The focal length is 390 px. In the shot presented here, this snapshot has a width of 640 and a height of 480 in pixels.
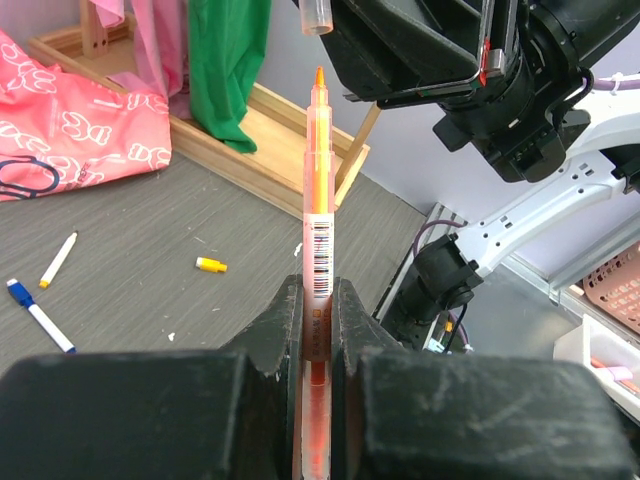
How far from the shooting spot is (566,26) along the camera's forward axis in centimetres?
21.5

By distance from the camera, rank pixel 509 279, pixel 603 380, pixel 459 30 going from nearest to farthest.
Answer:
1. pixel 603 380
2. pixel 459 30
3. pixel 509 279

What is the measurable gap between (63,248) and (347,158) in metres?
0.439

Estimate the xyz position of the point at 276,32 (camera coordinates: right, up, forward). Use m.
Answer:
(-0.089, 0.428, 0.793)

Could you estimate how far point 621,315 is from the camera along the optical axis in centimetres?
79.3

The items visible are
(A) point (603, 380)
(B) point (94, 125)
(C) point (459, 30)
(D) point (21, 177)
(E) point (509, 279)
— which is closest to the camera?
(A) point (603, 380)

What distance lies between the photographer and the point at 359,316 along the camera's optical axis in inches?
4.06

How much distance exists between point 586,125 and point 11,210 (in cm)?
61.7

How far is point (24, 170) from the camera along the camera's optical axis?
18.77 inches

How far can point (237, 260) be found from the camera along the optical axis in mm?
564

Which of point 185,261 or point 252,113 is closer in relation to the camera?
point 185,261

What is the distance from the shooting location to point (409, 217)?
0.784 m

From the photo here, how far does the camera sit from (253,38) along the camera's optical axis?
0.725 meters

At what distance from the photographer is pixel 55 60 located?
24.39 inches

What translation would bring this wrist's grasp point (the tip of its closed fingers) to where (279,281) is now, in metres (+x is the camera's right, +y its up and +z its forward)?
(-0.056, -0.040, 0.419)

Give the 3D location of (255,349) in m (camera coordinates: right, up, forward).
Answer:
(-0.013, -0.022, 0.081)

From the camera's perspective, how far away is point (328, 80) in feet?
2.627

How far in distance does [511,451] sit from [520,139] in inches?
11.38

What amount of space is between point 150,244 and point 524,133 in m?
0.457

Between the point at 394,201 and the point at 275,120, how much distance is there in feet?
0.974

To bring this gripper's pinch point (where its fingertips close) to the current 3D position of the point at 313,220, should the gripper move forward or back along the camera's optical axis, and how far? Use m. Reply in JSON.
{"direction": "back", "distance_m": 0.030}

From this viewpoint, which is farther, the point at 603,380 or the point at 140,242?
the point at 140,242

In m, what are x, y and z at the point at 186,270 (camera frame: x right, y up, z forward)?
(-0.178, -0.038, 0.523)

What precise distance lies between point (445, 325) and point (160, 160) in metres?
0.513

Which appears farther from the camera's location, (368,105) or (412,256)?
(368,105)

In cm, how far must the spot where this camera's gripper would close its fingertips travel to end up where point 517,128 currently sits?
21.3

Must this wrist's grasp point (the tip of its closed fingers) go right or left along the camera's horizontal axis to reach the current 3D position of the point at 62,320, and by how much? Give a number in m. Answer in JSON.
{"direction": "left", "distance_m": 0.281}
